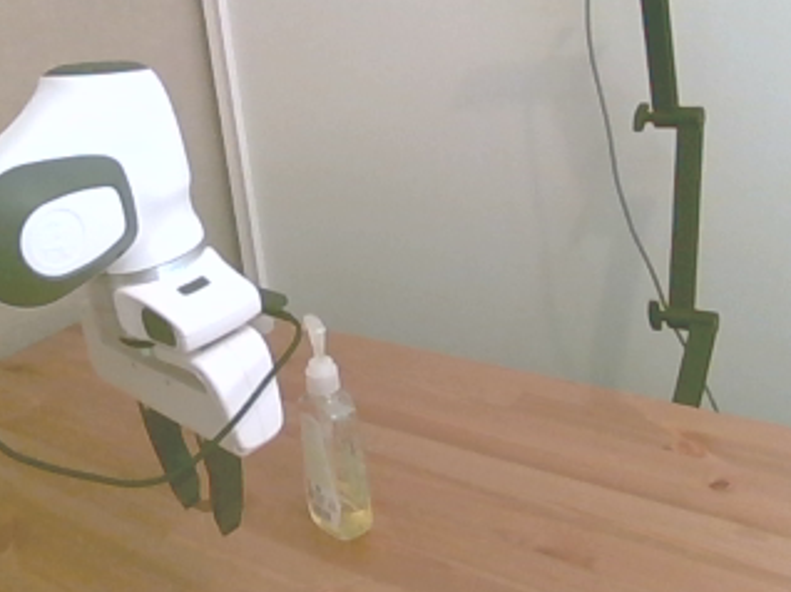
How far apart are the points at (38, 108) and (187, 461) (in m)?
0.312
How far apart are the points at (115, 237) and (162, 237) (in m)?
0.052
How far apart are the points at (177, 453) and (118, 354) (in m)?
0.092
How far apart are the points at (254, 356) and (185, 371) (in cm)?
5.8
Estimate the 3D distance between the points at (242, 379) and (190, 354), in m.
0.036
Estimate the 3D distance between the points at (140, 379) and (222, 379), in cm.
12.1
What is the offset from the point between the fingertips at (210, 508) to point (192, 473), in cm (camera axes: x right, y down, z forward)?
-1.5, -2.0, 2.0
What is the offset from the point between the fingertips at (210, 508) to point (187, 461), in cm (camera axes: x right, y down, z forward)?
-1.8, -3.1, 1.5
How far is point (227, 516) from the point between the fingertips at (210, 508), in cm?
4.1
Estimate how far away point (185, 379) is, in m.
0.652
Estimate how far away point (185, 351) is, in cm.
60.7
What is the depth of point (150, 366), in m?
0.686
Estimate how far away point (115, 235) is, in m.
0.585
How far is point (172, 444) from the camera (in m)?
0.740
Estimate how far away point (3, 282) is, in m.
0.549
